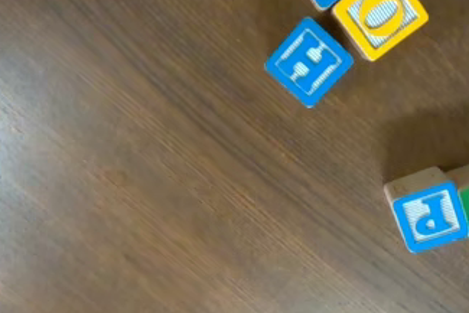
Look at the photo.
Edge to edge, how wide is the blue-faced wooden letter cube at pixel (x=310, y=61) in centimeters? Roughly is fine. Just the number.
Answer: 3
